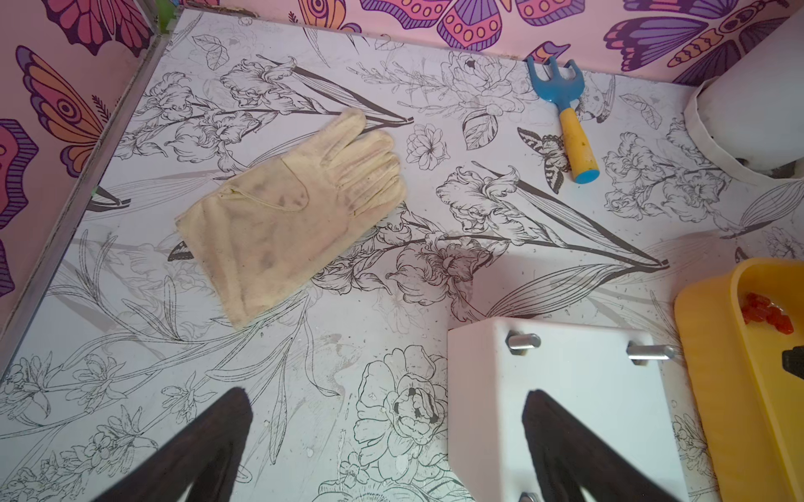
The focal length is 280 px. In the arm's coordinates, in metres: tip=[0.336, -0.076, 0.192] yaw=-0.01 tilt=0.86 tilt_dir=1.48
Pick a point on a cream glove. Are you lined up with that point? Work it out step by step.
Cream glove: at (295, 204)
Going straight down, the gripper lands at: (370, 382)
Error right in the picture ≈ -0.084 m
Error up in the picture ≈ 0.165 m
Picture right, in the arm's axes = (cos(yaw), sin(yaw)) = (cos(-0.01), sin(-0.01)) = (1.000, -0.010)
Picture up, in the arm's axes = (-sin(yaw), cos(yaw)) = (0.010, 1.000)
Move = error right × picture right + error up × picture up = -0.084 × (1.000, -0.010) + 0.165 × (0.010, 1.000) = (-0.082, 0.166) m
Target = tip + move = (0.336, -0.076) + (-0.082, 0.166) = (0.254, 0.090) m
Distance to move = √((-0.082)² + 0.166²) = 0.185 m
Lined up (within 0.02 m)? 0.185 ≥ 0.02, so no
